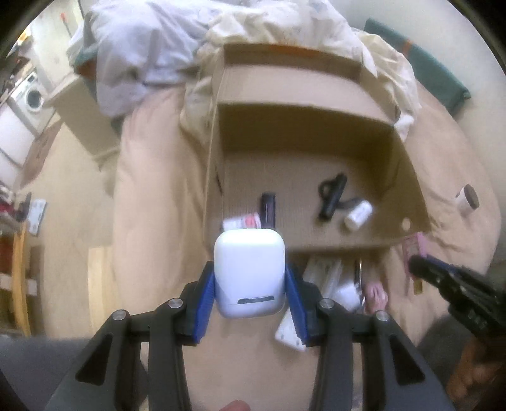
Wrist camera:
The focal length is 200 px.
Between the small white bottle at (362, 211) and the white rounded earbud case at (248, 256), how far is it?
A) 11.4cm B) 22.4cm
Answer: B
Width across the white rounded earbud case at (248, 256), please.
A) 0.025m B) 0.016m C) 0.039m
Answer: C
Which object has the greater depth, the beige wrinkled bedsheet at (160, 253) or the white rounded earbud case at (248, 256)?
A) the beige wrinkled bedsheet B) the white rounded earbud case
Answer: A
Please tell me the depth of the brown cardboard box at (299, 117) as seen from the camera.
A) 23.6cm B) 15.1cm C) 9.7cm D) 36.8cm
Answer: A
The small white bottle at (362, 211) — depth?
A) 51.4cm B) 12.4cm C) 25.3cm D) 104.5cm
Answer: C
